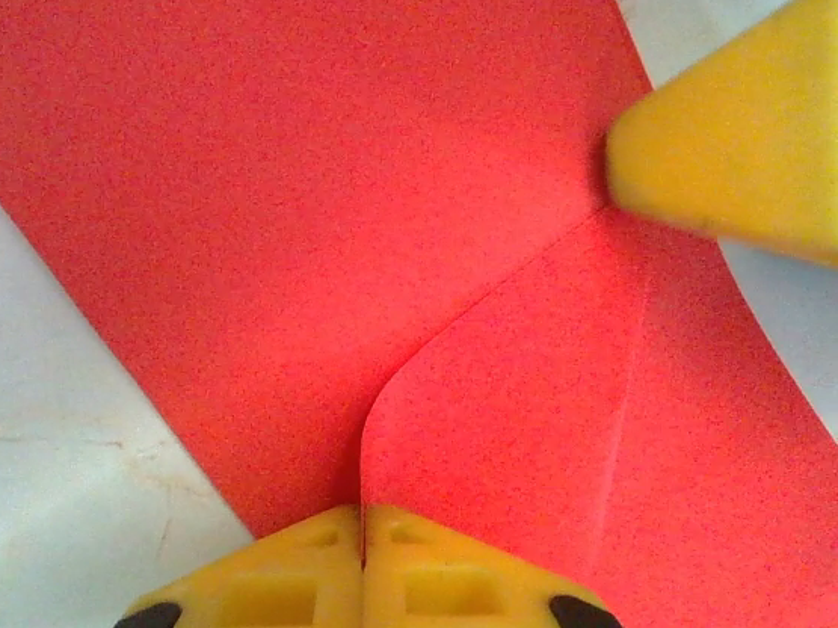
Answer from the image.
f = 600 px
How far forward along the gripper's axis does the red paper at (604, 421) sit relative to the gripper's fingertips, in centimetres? 1.8
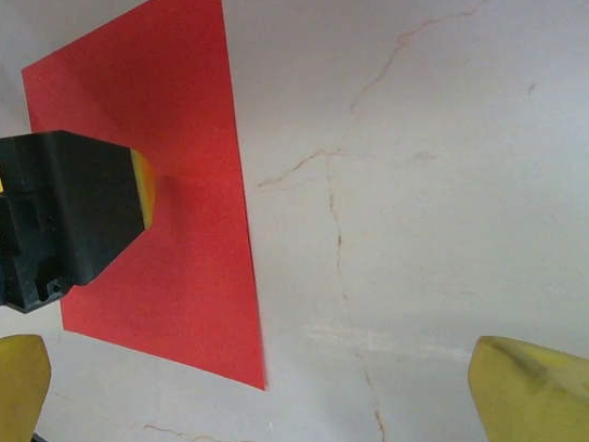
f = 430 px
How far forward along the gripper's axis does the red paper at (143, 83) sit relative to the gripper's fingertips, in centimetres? 16.2
